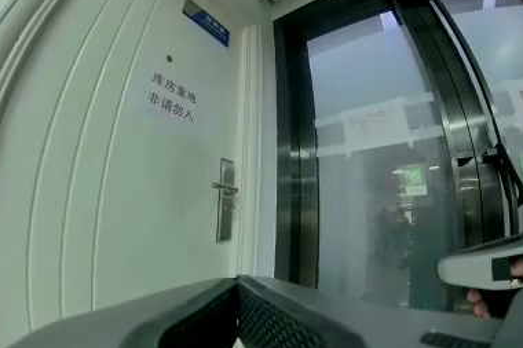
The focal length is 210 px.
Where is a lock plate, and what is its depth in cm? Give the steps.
Position in the image: (226, 200)
Opposite edges: (224, 158), (228, 239)
Size in the image = √((228 − 224)² + (239 − 158)²) = 81 px
True size ≈ 33.3 cm
Depth = focal length × true size ÷ size in the image = 210 × 33.3 ÷ 81 = 86.3 cm
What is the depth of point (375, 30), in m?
0.954
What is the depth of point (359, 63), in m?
1.008
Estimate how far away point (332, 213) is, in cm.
100.4
